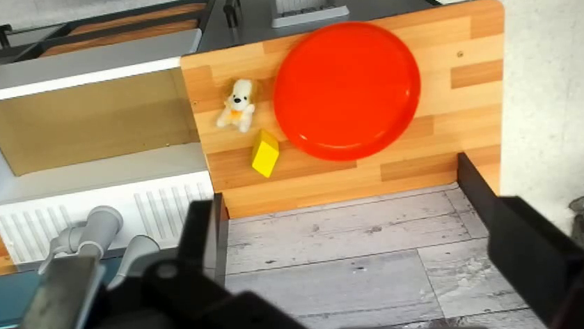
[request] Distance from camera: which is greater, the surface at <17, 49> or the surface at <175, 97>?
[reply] Probably the surface at <17, 49>.
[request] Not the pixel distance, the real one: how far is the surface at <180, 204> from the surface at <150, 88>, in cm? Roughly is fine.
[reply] Approximately 18 centimetres.
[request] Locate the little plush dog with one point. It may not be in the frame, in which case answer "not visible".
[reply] <238, 106>
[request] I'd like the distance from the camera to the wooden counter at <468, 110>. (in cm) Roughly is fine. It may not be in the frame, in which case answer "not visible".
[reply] Its depth is about 66 centimetres.
